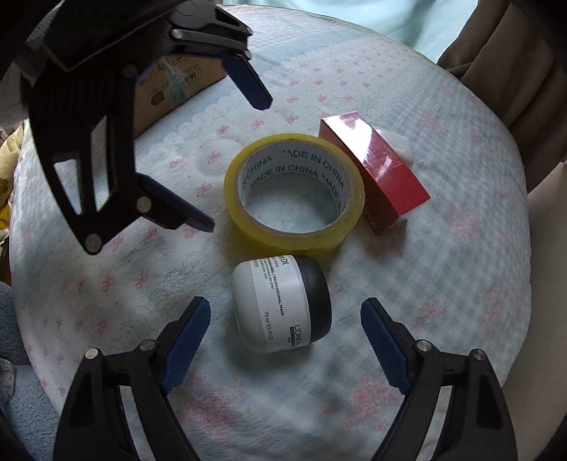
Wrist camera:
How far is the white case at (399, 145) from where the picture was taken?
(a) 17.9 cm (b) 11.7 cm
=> a
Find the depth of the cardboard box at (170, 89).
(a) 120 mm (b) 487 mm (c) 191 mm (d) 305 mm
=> c
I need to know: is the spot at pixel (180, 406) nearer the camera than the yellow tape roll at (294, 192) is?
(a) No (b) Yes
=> b
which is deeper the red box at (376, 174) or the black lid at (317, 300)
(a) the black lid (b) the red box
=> b
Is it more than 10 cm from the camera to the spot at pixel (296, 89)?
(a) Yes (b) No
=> a
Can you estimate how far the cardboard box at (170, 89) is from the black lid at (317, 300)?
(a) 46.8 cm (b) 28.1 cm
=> b
